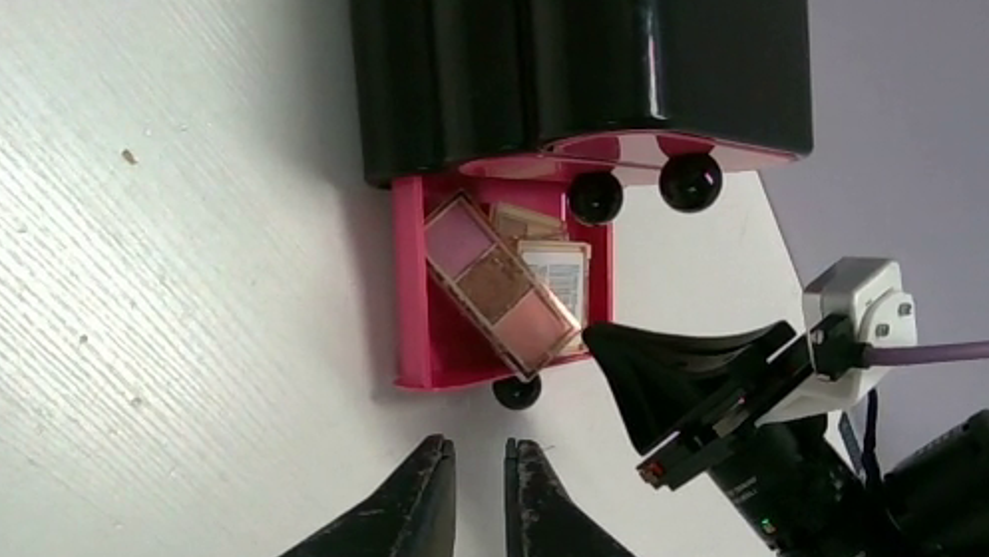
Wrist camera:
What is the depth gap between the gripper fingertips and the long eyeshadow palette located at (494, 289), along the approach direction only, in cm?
22.7 centimetres
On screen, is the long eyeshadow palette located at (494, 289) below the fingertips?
no
